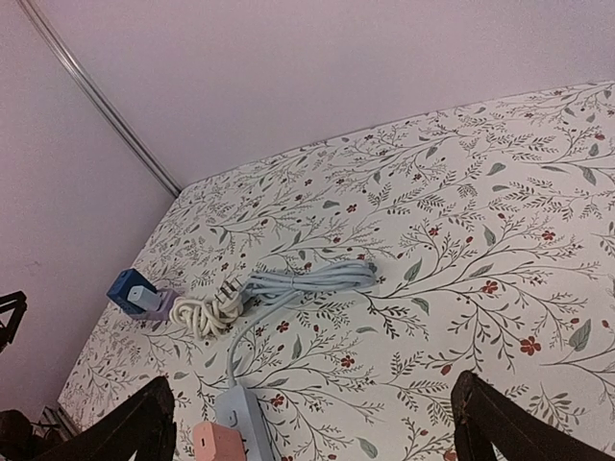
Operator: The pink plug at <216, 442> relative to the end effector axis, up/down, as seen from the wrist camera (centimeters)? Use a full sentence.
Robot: In the wrist camera image, the vertical offset of the pink plug at <216, 442> from the gripper's pointing line is 18.7 centimetres down.
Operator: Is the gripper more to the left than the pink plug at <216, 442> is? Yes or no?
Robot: no
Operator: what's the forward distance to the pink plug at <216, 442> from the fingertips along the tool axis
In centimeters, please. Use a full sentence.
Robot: Counting only the direction the gripper points, the pink plug at <216, 442> is ahead of the jaw tips by 7.8 centimetres.
